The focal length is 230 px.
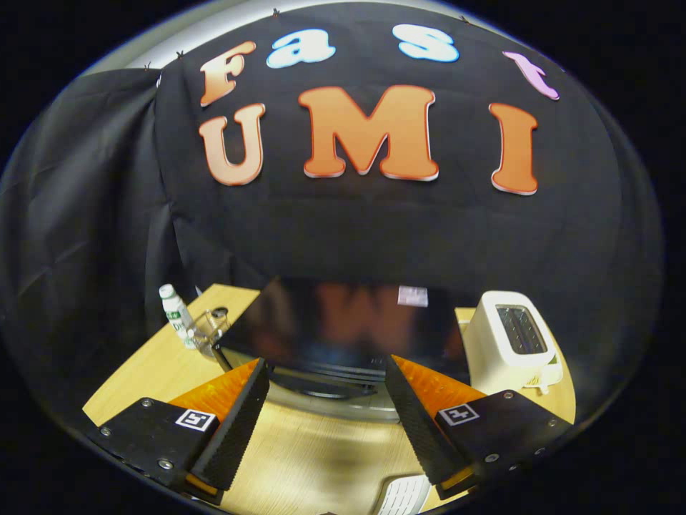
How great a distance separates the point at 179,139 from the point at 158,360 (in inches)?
33.52

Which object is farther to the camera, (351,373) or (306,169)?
(306,169)

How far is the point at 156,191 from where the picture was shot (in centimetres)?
68.8

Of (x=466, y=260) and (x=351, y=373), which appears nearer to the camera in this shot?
(x=351, y=373)

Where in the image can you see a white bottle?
(176, 315)

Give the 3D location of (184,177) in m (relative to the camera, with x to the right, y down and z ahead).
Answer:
(-0.593, -0.364, 0.696)

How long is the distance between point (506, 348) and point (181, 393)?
588mm

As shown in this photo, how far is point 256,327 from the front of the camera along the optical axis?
0.281m

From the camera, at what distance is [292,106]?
50.5 cm

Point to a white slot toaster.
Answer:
(515, 343)

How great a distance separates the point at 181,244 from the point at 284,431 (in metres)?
0.915

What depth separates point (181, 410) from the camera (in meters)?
0.058

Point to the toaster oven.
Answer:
(343, 332)

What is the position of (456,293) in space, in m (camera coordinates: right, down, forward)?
(0.350, 0.122, 0.654)

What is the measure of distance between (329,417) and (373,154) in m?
0.645

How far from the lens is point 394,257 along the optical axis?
2.163 feet

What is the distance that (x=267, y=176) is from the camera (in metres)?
0.635

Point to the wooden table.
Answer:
[301, 458]

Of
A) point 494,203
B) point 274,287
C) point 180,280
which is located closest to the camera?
point 274,287

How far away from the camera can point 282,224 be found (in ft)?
2.307

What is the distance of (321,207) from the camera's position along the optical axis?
0.645 meters
